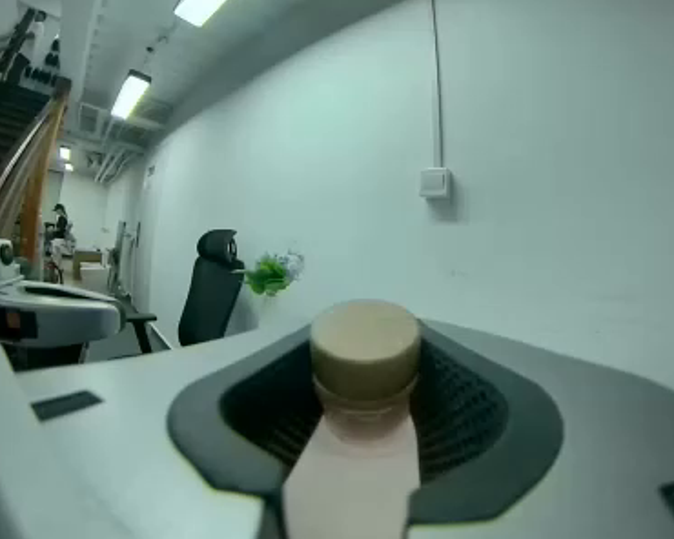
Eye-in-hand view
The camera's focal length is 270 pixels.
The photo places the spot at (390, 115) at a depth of 34.4 in.
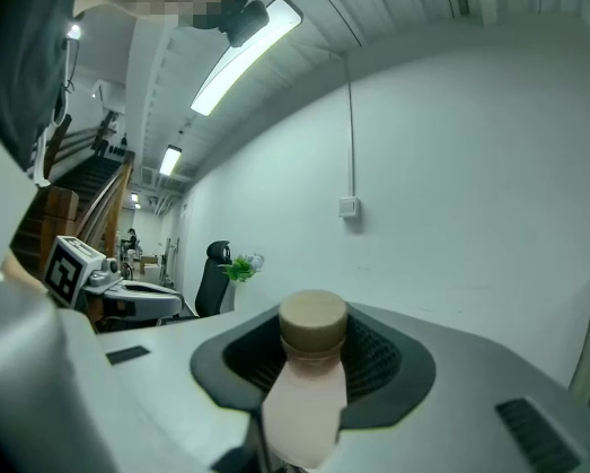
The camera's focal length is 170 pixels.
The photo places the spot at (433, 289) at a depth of 18.6 in.
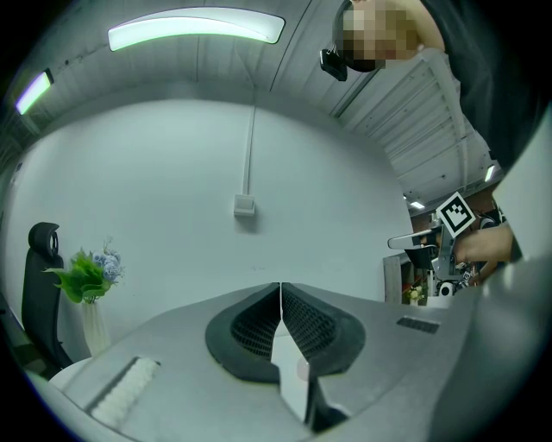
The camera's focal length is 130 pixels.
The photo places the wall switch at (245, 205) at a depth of 21.3 in.
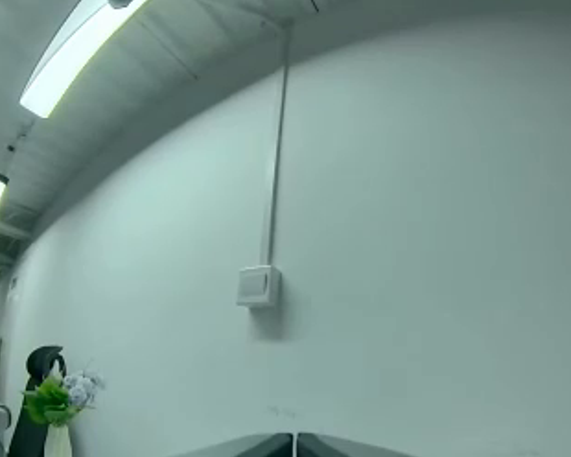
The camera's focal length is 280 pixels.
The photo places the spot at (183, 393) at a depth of 24.8 in.
